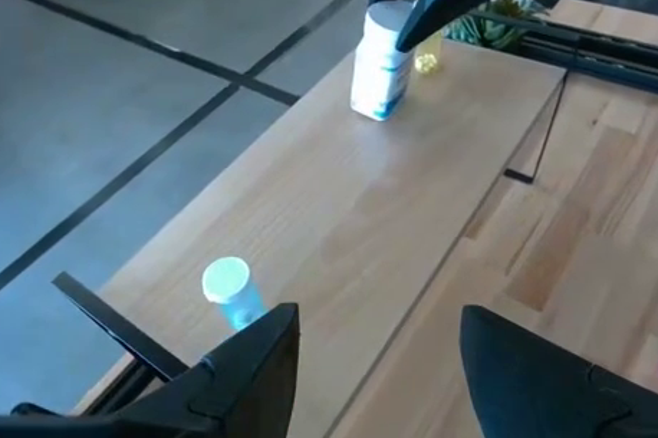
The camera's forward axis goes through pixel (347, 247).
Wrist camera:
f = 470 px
Give the vector from the gripper fingertips to the white-capped bottle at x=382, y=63 in centimetres, in the camera frame with x right, y down, z forward.
Answer:
(1.7, -15.8, 24.4)
